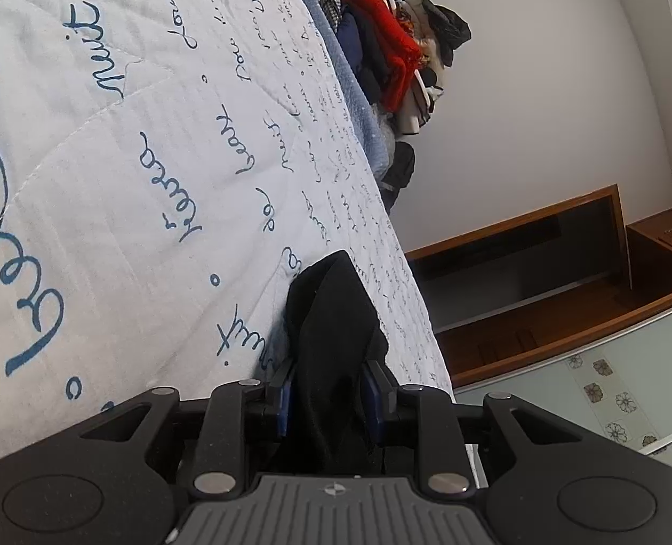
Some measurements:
<question>Find a white quilt and give the pixel. Format: JSON</question>
<answer>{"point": [98, 157]}</answer>
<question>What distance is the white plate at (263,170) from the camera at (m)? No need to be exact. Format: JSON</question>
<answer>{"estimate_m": null}</answer>
<question>Pick the nearer of the spot at (504,101) and the spot at (88,179). Format: JSON</question>
<answer>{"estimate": "spot at (88,179)"}</answer>
